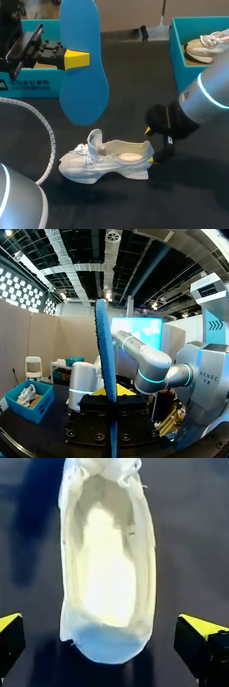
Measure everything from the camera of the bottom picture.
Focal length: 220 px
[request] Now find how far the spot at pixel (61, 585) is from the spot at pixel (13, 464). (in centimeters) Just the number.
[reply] 22.7
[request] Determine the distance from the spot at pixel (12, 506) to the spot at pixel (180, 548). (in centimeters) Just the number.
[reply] 24.0
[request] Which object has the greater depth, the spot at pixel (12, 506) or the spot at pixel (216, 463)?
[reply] spot at pixel (216, 463)
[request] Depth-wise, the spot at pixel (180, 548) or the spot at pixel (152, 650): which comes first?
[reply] spot at pixel (152, 650)
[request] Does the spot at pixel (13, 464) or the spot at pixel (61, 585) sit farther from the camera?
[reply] spot at pixel (13, 464)
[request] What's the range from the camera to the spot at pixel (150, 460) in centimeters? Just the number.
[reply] 32.0
